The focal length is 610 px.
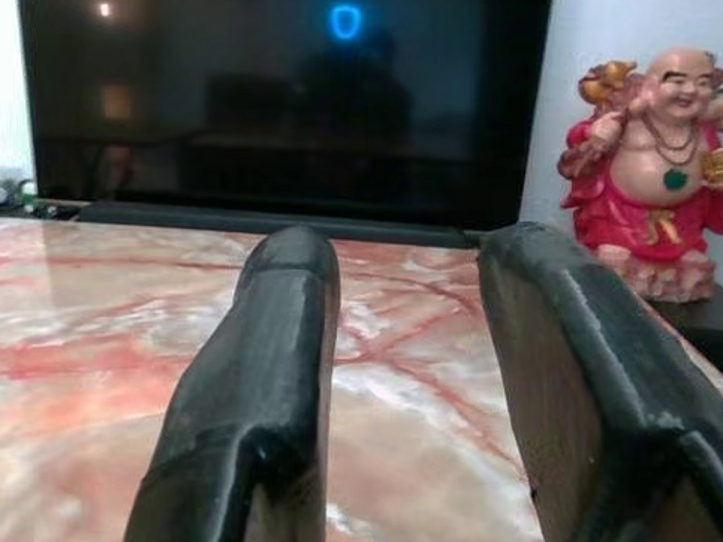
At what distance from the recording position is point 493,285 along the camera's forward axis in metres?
0.098

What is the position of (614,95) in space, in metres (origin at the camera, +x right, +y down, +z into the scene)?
(0.469, -0.326, 1.137)

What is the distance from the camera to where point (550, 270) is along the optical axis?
77 millimetres

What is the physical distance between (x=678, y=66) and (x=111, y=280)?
1015mm

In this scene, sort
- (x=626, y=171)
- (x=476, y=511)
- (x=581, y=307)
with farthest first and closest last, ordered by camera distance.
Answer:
(x=626, y=171) → (x=476, y=511) → (x=581, y=307)

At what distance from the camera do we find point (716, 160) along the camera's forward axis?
43.65 inches

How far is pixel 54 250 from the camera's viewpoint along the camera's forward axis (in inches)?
28.47

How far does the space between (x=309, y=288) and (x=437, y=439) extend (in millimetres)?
350

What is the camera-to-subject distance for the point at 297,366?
6.2 centimetres

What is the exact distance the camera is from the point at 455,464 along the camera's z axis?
0.377 m

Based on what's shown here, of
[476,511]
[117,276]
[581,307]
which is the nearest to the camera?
[581,307]

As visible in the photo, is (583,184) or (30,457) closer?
(30,457)

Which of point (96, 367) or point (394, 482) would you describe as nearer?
point (394, 482)

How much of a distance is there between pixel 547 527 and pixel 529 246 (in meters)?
0.038

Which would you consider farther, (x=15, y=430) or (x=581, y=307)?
(x=15, y=430)

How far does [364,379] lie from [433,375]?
56mm

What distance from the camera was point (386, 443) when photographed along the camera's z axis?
0.392 m

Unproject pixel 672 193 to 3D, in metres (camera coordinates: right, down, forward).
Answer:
(0.564, -0.140, 1.119)

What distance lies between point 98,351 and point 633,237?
3.243 ft

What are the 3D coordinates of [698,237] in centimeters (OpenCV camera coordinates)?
(64.1, -6.4, 117.8)

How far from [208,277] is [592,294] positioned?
623 mm

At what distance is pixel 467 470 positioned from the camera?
14.61 inches

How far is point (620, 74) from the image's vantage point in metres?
1.137
